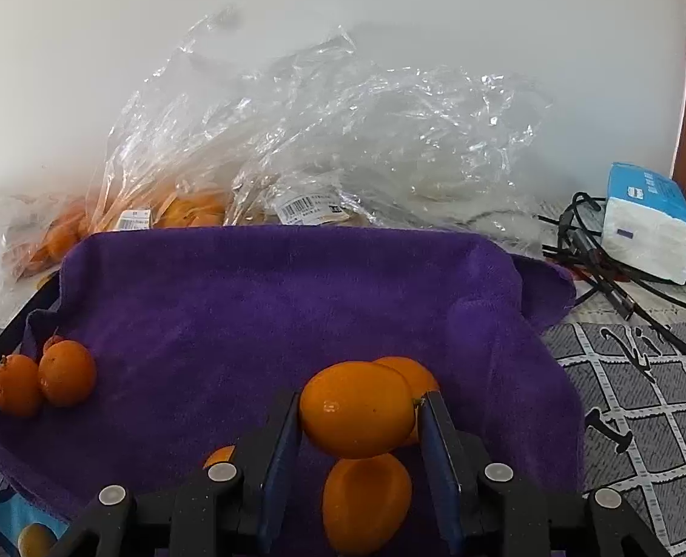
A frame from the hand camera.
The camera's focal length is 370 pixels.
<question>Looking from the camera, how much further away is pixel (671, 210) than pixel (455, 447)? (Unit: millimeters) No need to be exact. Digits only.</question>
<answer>133</answer>
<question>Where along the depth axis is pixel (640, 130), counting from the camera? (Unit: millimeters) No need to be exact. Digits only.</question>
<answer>318</answer>
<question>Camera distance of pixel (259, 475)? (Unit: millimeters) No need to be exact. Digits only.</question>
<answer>74</answer>
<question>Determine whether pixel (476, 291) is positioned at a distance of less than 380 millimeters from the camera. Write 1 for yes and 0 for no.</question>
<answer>1</answer>
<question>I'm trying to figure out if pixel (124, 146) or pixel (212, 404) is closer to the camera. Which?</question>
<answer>pixel (212, 404)</answer>
